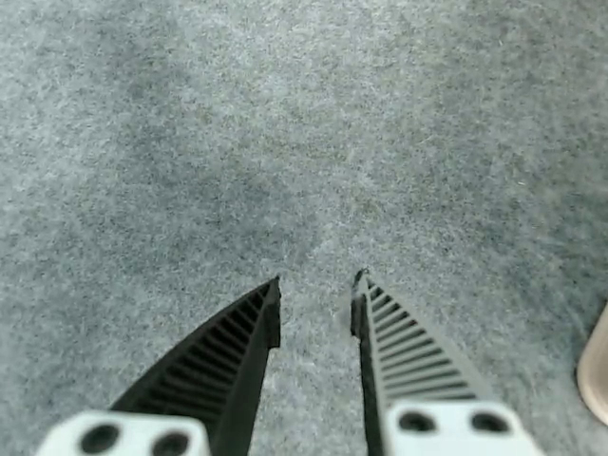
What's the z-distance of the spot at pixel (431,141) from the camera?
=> 189 mm
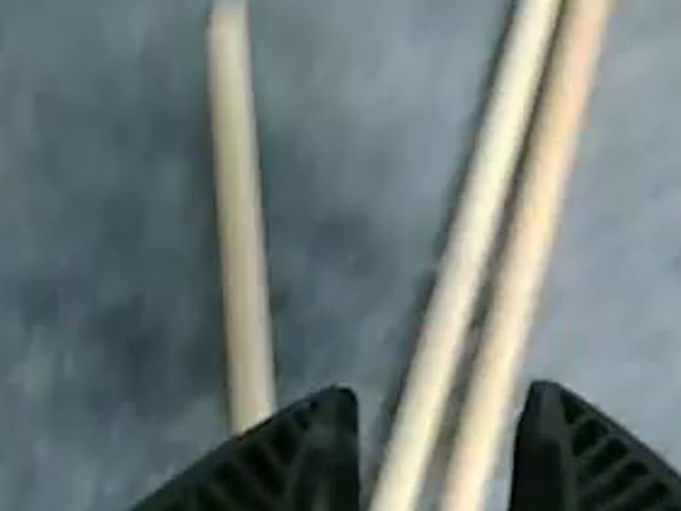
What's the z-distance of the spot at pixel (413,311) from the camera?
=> 171 mm
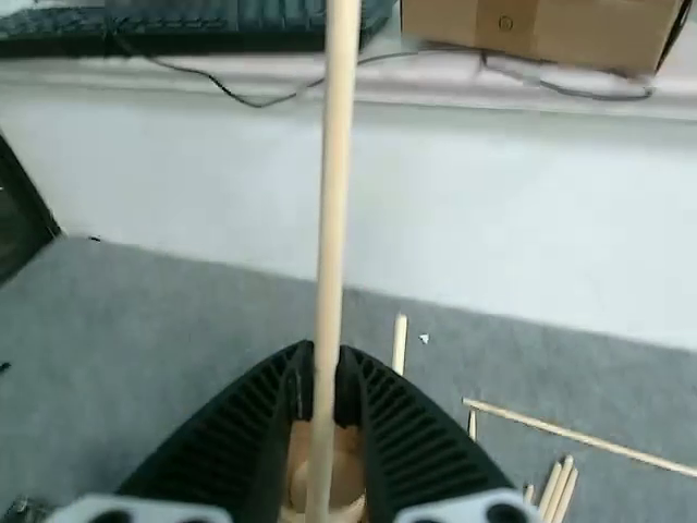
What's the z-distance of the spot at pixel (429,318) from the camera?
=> 525 mm
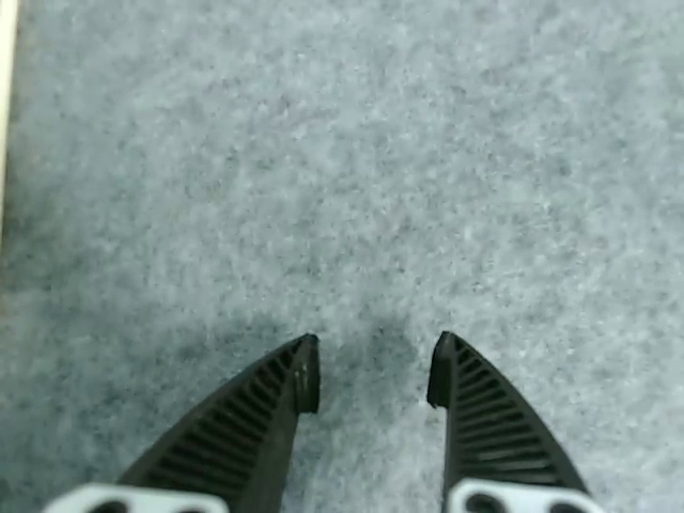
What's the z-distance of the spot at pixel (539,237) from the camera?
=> 144 mm
